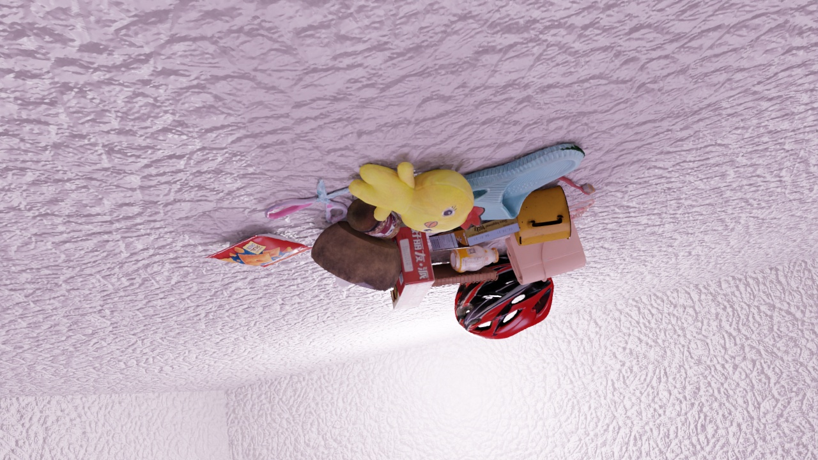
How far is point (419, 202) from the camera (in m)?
0.84
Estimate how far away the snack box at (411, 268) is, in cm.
117.9
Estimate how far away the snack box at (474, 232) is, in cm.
110.1
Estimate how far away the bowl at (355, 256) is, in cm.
103.4
